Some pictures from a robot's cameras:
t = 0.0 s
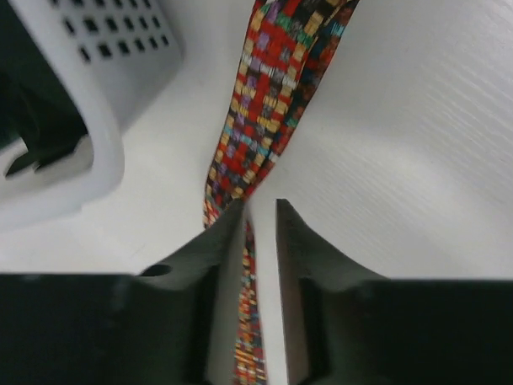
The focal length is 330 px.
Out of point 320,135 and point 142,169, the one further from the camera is point 142,169.
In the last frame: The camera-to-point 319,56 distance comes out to 0.174 meters.
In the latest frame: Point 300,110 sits 0.192 meters from the camera.
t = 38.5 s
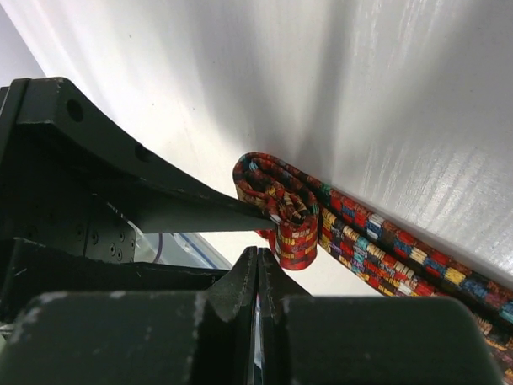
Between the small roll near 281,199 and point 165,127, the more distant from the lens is point 165,127.
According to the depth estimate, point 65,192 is 0.133 meters from the camera.
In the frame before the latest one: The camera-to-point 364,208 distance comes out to 0.204 meters.
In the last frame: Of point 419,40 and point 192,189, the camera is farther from point 192,189.
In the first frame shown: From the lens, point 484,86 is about 0.152 meters away.
